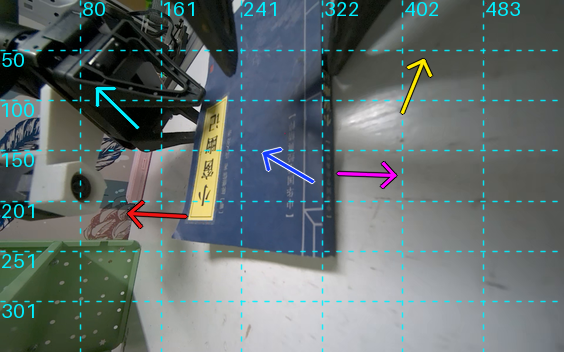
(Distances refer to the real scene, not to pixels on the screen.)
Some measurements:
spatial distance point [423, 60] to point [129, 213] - 82.8 centimeters.
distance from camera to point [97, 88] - 13.6 centimeters.
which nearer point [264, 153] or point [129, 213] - Point [264, 153].
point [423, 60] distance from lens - 6.8 centimeters.
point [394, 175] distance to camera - 6.8 centimeters.
